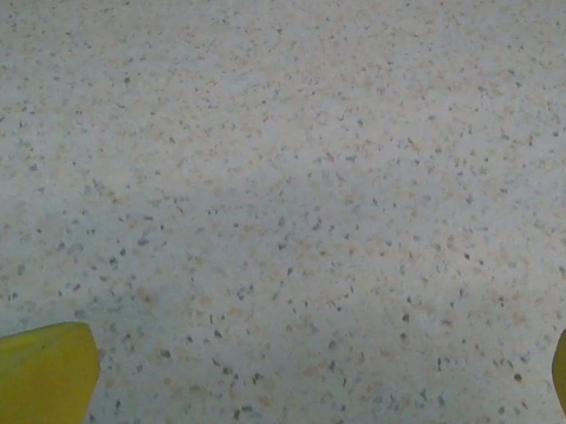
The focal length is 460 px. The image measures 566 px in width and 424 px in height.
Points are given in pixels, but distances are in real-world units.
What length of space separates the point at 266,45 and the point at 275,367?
190 mm

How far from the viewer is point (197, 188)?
19.8 cm

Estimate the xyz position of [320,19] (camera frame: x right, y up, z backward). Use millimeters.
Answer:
(24, 123, -286)

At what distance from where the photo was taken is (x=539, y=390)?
0.456ft

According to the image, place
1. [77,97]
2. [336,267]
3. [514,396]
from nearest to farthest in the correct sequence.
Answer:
1. [514,396]
2. [336,267]
3. [77,97]

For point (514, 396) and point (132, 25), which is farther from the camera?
point (132, 25)

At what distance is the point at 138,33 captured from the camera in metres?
0.280

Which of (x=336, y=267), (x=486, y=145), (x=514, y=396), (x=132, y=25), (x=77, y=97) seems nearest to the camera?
(x=514, y=396)

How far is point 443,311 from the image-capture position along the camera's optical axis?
0.517 ft

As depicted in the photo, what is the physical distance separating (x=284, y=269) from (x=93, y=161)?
103mm

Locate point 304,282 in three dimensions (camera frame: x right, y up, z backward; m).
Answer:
(0.008, -0.025, -0.167)

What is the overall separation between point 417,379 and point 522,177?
10.6 cm

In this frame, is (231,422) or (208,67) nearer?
(231,422)

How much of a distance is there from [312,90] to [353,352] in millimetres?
141

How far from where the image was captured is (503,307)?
15.7cm

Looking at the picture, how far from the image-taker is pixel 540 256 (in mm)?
169

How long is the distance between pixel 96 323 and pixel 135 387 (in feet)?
0.092

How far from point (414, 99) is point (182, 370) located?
16.8 cm

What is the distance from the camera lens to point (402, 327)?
15.5 cm

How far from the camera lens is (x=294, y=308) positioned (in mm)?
161

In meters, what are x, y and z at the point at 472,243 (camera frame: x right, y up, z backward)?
(0.073, -0.012, -0.174)

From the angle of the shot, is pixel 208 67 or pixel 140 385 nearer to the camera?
pixel 140 385

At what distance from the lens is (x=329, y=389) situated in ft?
0.470
